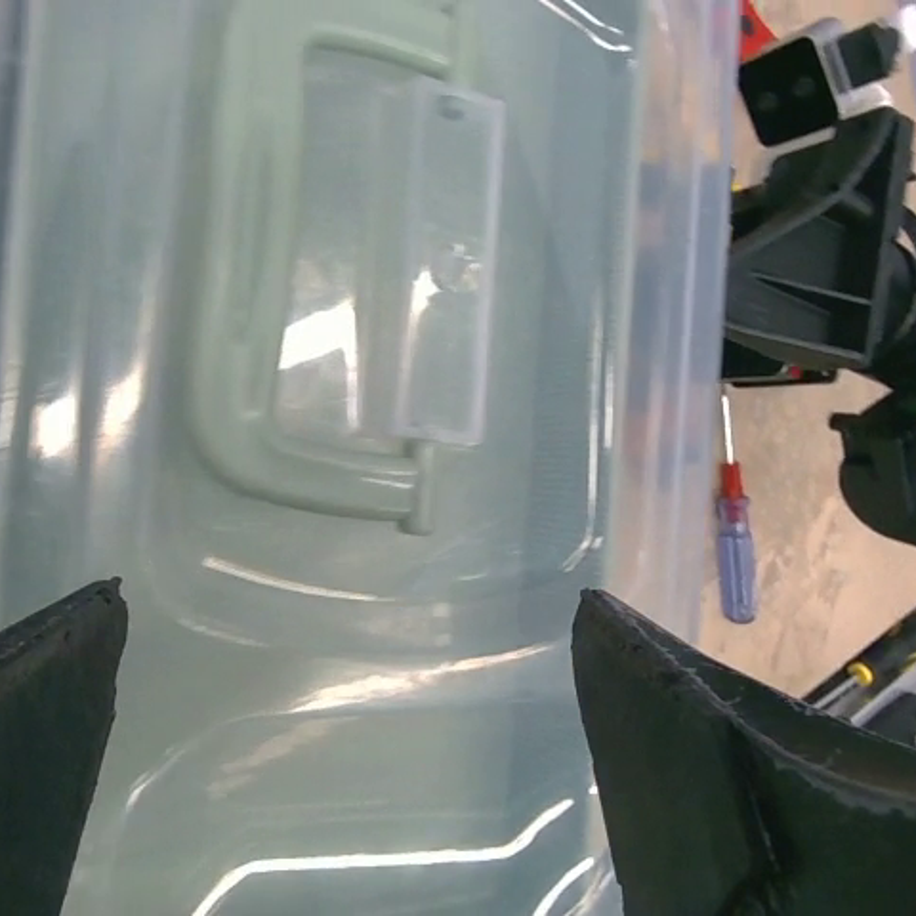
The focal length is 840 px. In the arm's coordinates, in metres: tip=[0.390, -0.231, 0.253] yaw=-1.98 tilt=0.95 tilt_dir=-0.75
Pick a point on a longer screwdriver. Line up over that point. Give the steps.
Longer screwdriver: at (735, 548)
Where the gripper would land: (113, 521)
Error right in the picture ≈ 0.377 m
Error up in the picture ≈ -0.022 m
Picture right, in the arm's axes = (cos(yaw), sin(yaw)) = (cos(-1.98), sin(-1.98)) = (-0.398, -0.917)
Picture up, in the arm's axes = (-sin(yaw), cos(yaw)) = (0.917, -0.398)
Move = error right * picture right + error up * picture up = 0.377 * (-0.398, -0.917) + (-0.022) * (0.917, -0.398) = (-0.170, -0.337) m
Target = tip + move = (0.390, -0.231) + (-0.170, -0.337) = (0.220, -0.568) m
Distance to move = sqrt((-0.170)^2 + (-0.337)^2) = 0.377 m
Lined up already (within 0.02 m)? 0.377 >= 0.02, so no
